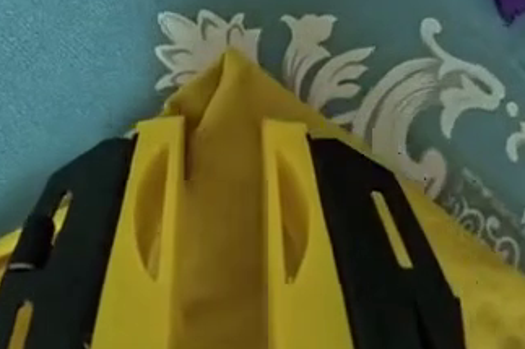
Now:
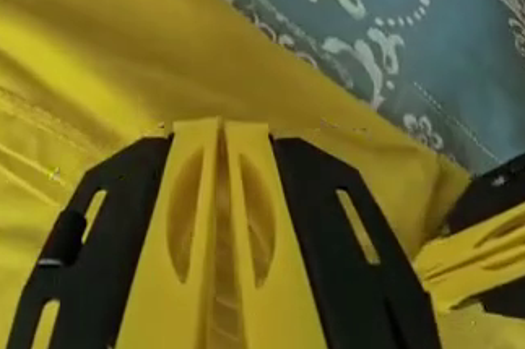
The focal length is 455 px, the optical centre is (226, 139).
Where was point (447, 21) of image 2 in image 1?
out of view
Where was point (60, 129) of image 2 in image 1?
out of view
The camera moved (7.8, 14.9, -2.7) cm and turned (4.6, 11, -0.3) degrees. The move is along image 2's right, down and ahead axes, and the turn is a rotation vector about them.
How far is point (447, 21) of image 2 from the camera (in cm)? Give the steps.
Same point in image 1: out of view, so can't triangulate
Depth: about 40.9 cm
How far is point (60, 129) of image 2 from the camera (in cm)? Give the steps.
Same point in image 1: out of view, so can't triangulate
Depth: about 21.3 cm
